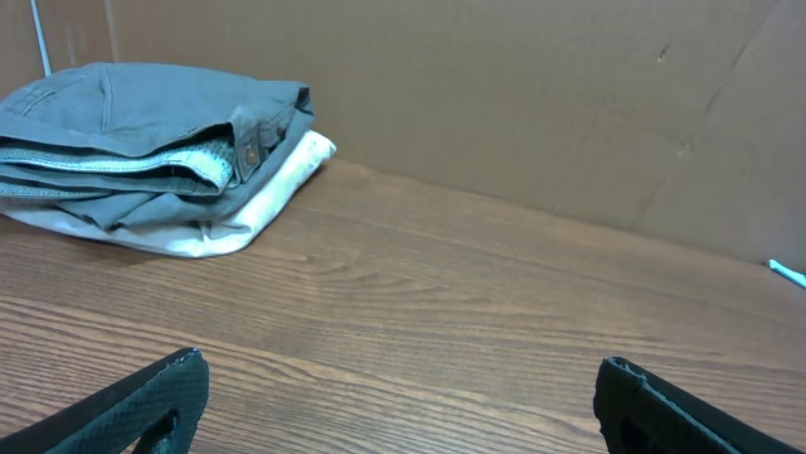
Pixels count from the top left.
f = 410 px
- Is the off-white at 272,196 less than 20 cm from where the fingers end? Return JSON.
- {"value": false}
